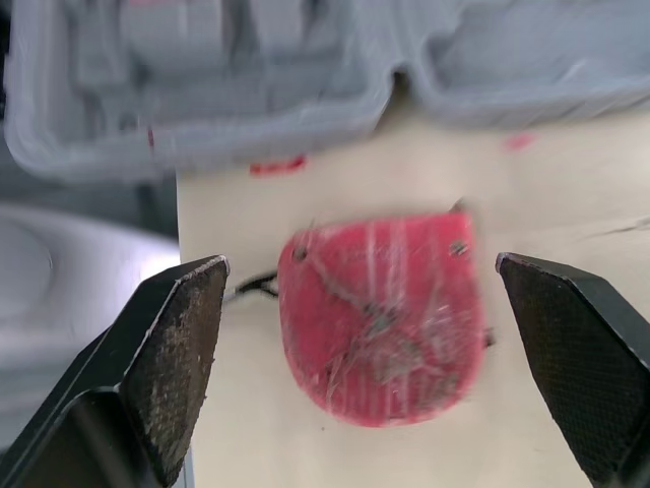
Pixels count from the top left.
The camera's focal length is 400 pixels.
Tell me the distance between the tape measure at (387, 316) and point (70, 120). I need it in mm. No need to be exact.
108
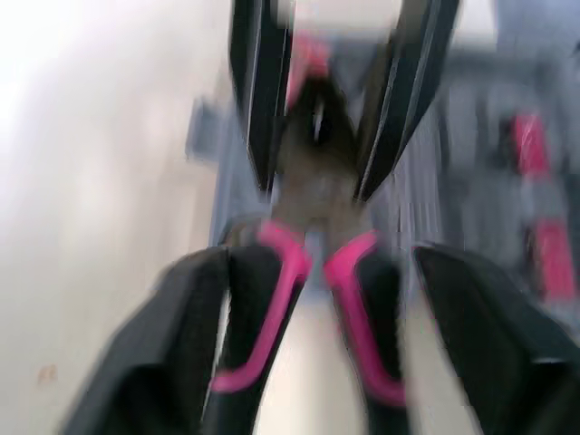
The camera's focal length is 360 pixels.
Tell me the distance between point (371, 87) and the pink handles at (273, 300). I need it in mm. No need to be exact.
61
